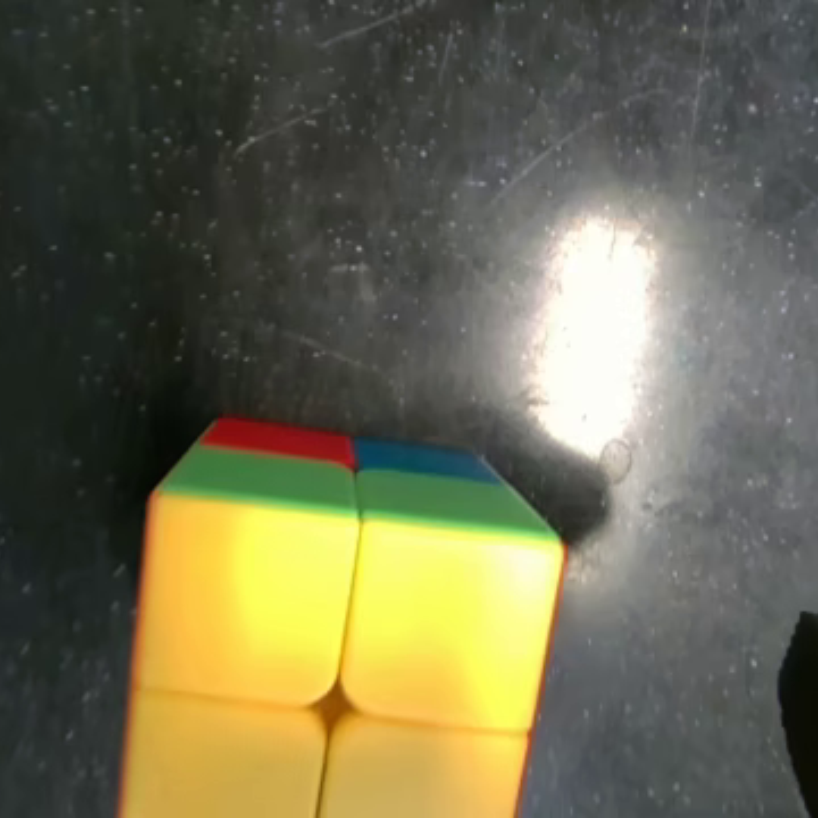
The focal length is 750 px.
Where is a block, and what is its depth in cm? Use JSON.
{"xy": [460, 553], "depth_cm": 8.8}
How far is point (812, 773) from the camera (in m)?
0.086
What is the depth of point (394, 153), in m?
0.131
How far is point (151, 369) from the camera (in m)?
0.137
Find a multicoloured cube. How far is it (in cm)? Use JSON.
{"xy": [355, 564], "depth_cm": 8.9}
